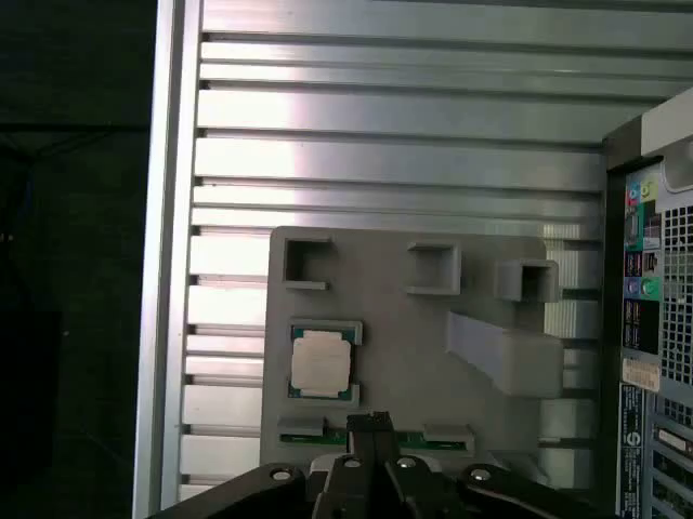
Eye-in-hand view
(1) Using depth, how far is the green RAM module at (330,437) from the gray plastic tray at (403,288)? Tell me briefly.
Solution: Approximately 12.5 centimetres.
